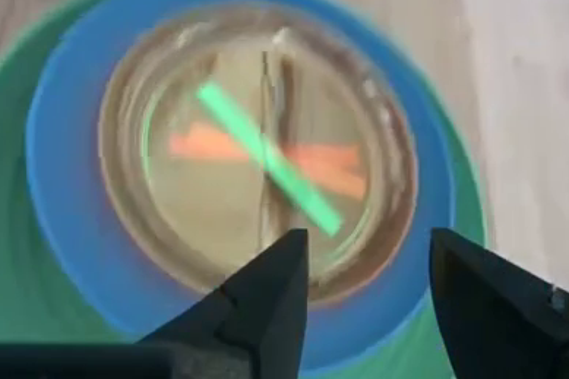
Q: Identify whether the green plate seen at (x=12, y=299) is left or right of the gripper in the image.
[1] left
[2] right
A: [1] left
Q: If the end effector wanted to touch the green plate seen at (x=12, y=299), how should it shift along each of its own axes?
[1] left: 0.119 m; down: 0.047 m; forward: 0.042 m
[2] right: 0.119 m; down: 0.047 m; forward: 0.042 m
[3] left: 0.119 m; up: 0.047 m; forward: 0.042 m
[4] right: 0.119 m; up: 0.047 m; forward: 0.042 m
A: [1] left: 0.119 m; down: 0.047 m; forward: 0.042 m
